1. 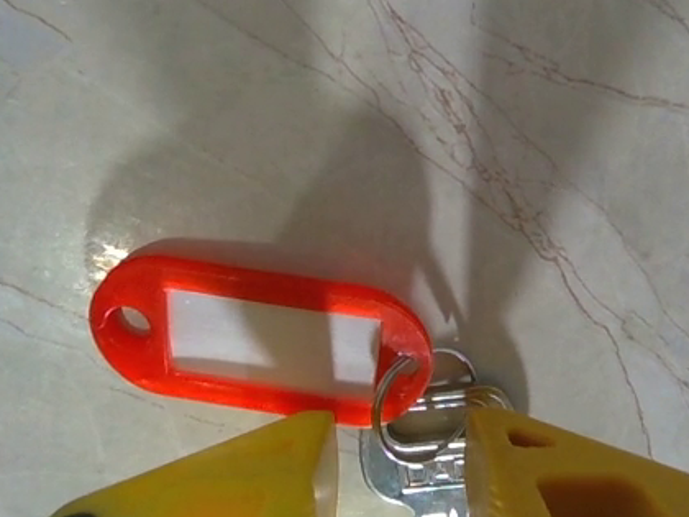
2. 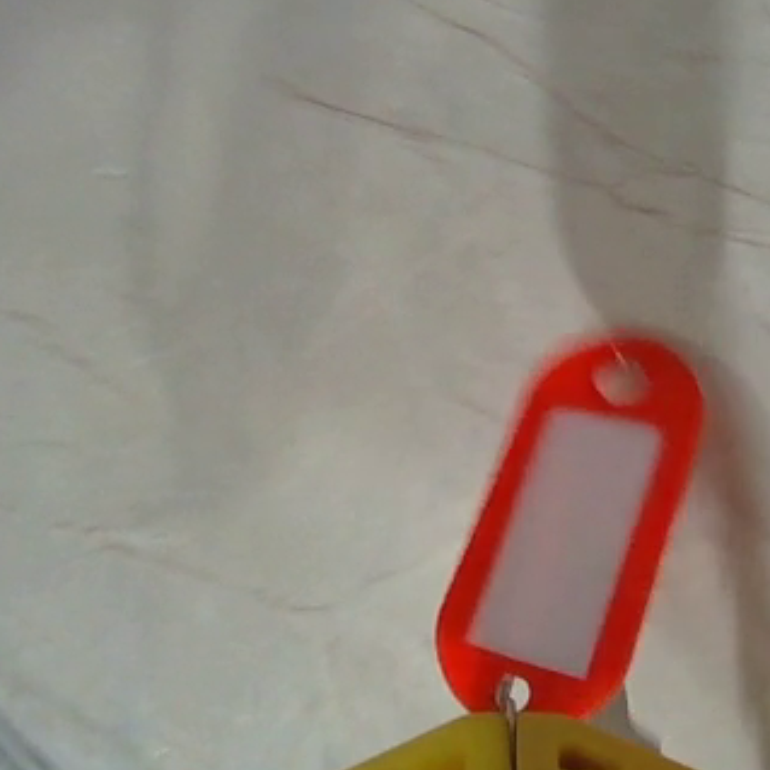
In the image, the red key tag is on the right.
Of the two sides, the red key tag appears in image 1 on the left.
